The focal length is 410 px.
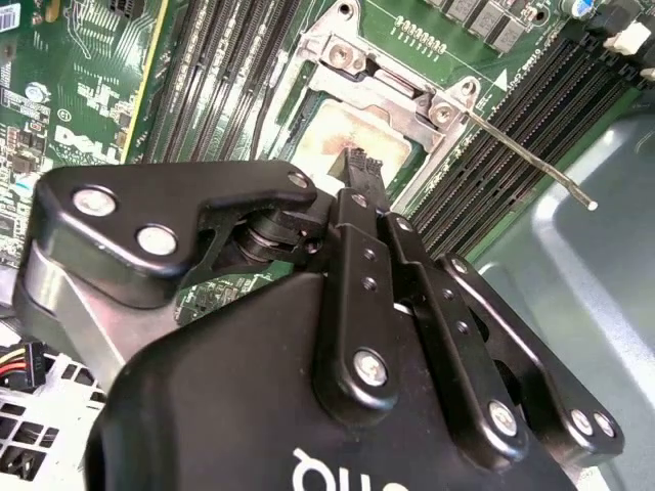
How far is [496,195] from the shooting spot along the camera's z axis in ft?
0.618

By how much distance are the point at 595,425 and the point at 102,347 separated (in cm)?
10.3

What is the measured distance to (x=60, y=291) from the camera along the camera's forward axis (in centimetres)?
7.4

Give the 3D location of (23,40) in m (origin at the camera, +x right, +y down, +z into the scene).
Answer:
(-0.112, -0.076, 0.149)

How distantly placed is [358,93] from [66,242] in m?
0.119

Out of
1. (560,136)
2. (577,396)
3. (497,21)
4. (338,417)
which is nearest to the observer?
(338,417)

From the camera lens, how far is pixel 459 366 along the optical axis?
80mm

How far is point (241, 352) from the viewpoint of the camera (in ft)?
0.225

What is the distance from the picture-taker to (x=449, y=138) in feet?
0.569

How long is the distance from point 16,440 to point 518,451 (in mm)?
262

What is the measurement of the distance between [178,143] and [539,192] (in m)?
0.166

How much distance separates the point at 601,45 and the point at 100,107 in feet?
0.627

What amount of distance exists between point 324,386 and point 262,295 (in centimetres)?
2.4

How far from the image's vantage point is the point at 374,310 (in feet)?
0.273

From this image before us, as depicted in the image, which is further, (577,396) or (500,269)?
(500,269)

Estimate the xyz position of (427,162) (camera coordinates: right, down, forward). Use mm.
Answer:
(45, -36, 180)

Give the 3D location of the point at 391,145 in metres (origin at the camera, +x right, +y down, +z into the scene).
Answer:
(0.027, -0.041, 0.168)

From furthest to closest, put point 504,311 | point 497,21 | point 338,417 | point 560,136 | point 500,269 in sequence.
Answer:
point 500,269, point 560,136, point 497,21, point 504,311, point 338,417

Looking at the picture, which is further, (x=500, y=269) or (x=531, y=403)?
(x=500, y=269)

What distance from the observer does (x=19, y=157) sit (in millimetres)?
174

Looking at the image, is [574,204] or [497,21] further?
[574,204]

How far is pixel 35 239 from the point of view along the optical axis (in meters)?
0.073

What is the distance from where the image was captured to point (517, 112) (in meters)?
0.163
